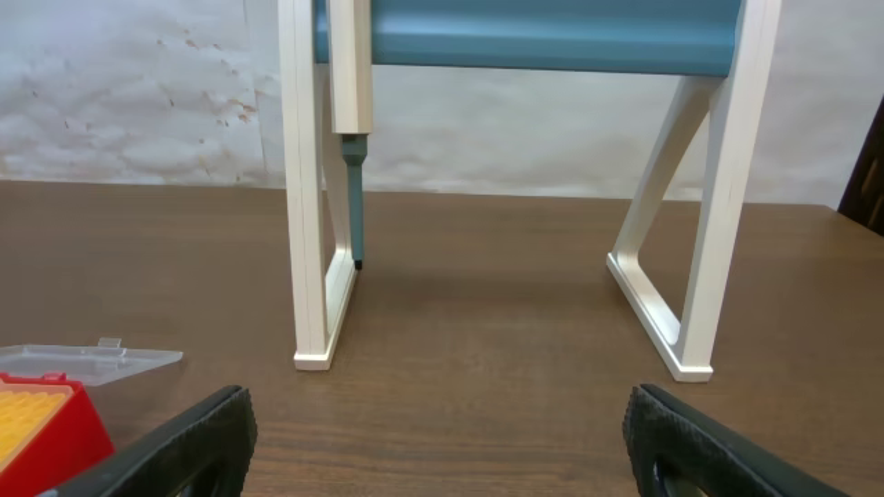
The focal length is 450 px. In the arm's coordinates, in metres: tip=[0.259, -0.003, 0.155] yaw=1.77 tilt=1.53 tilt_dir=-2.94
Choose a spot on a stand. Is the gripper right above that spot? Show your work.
Stand: at (525, 31)
Where the gripper would land: below the image
Offset right in the image ≈ 0.043 m
Offset up in the image ≈ 0.235 m
Image right, in the arm's axes = (cos(yaw), sin(yaw)) = (cos(1.77), sin(1.77)) = (-0.198, 0.980)
Image up, in the arm's axes = (-sin(yaw), cos(yaw)) = (-0.980, -0.198)
Move = offset right · image right + offset up · image up = 0.043 · (-0.198, 0.980) + 0.235 · (-0.980, -0.198) = (-0.239, -0.004) m
New position = tip + move = (0.259, -0.003) + (-0.239, -0.004) = (0.020, -0.007) m
Length of the move = √((-0.239)² + (-0.004)²) = 0.239 m
Lined up (within 0.02 m)? 0.239 ≥ 0.02, so no
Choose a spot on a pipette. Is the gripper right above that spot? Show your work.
Pipette: at (350, 118)
Where the gripper would land: below the image
Offset right in the image ≈ -0.057 m
Offset up in the image ≈ 0.197 m
Image right, in the arm's axes = (cos(yaw), sin(yaw)) = (cos(1.77), sin(1.77)) = (-0.198, 0.980)
Image up, in the arm's axes = (-sin(yaw), cos(yaw)) = (-0.980, -0.198)
Move = offset right · image right + offset up · image up = -0.057 · (-0.198, 0.980) + 0.197 · (-0.980, -0.198) = (-0.182, -0.095) m
New position = tip + move = (0.259, -0.003) + (-0.182, -0.095) = (0.077, -0.098) m
Length of the move = √((-0.182)² + (-0.095)²) = 0.205 m
Lined up (within 0.02 m)? 0.205 ≥ 0.02, so no
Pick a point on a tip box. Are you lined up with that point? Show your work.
Tip box: at (35, 414)
Where the gripper would land: below the image
Offset right in the image ≈ -0.195 m
Offset up in the image ≈ 0.077 m
Image right, in the arm's axes = (cos(yaw), sin(yaw)) = (cos(1.77), sin(1.77)) = (-0.198, 0.980)
Image up, in the arm's axes = (-sin(yaw), cos(yaw)) = (-0.980, -0.198)
Move = offset right · image right + offset up · image up = -0.195 · (-0.198, 0.980) + 0.077 · (-0.980, -0.198) = (-0.037, -0.206) m
New position = tip + move = (0.259, -0.003) + (-0.037, -0.206) = (0.222, -0.209) m
Length of the move = √((-0.037)² + (-0.206)²) = 0.209 m
Lined up (within 0.02 m)? 0.209 ≥ 0.02, so no
